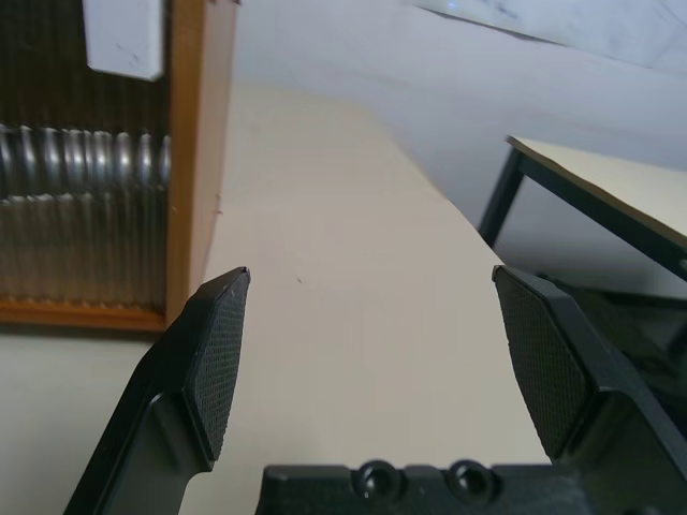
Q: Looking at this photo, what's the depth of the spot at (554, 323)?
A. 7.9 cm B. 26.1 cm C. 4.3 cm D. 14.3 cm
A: A
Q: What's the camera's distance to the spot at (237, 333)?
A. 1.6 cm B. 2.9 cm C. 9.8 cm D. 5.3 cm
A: C
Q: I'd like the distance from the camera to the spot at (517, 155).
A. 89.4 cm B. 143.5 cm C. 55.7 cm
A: A
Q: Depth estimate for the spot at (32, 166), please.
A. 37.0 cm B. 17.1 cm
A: B
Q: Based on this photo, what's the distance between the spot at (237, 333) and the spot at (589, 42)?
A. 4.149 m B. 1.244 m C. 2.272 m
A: B
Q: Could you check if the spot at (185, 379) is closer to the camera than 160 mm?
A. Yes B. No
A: A
